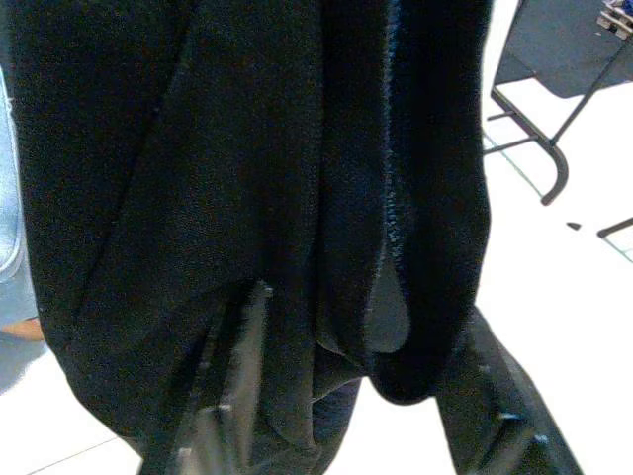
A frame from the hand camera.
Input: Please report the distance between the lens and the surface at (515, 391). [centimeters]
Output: 6.8 cm
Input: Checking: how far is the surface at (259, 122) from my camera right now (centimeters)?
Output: 7.9 cm
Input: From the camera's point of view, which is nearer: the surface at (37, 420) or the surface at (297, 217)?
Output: the surface at (297, 217)
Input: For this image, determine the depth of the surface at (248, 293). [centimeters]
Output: 9.2 cm
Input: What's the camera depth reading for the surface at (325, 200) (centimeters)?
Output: 8.3 cm
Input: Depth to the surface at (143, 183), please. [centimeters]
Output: 8.4 cm
